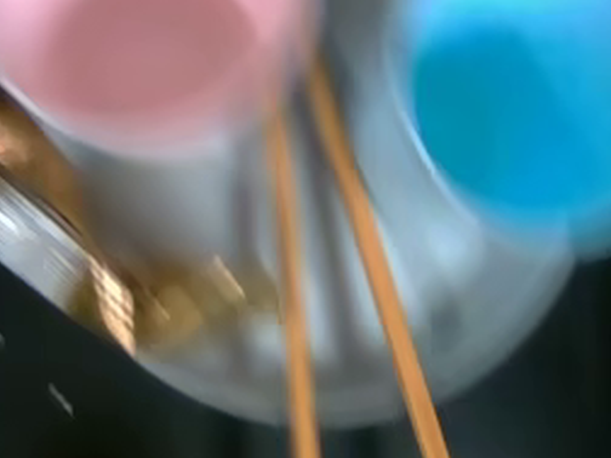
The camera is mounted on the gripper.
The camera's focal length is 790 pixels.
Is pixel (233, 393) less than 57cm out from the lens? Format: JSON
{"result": true}
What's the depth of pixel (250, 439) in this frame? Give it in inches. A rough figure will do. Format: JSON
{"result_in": 10}
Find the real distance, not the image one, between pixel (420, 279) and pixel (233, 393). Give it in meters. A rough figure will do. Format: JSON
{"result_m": 0.07}
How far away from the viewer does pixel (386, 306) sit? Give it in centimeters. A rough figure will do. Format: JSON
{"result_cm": 25}
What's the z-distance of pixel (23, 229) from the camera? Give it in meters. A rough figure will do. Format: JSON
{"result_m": 0.23}
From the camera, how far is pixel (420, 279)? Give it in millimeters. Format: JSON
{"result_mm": 271}
